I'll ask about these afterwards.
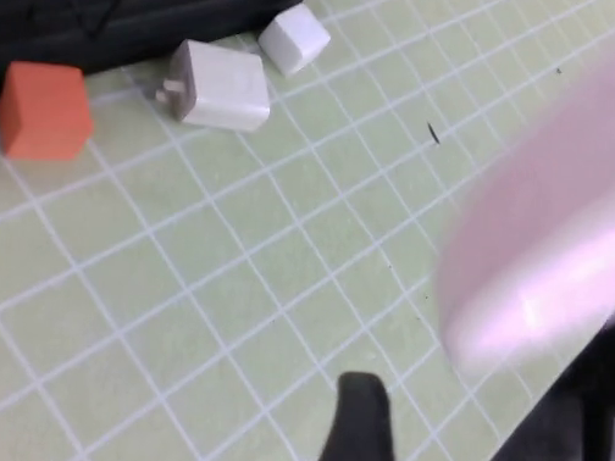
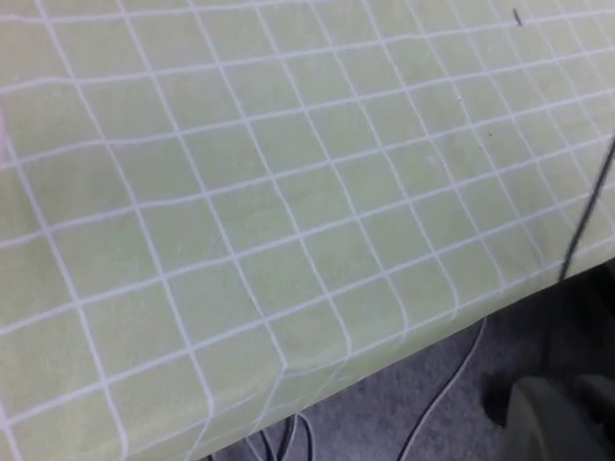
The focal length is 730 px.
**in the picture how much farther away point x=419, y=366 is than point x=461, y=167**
Roughly 0.722 meters.

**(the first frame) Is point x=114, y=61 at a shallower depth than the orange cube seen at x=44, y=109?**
No.

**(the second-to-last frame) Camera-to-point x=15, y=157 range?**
I'd estimate 0.383 meters.

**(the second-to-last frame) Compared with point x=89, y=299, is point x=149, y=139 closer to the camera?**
No.

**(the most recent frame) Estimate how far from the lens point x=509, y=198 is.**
Depth: 0.554 meters.

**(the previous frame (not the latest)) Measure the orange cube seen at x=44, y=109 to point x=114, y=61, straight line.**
About 0.077 meters apart.

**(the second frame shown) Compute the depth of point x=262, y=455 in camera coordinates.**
Roughly 1.057 meters.

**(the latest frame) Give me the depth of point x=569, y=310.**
1.508 meters.

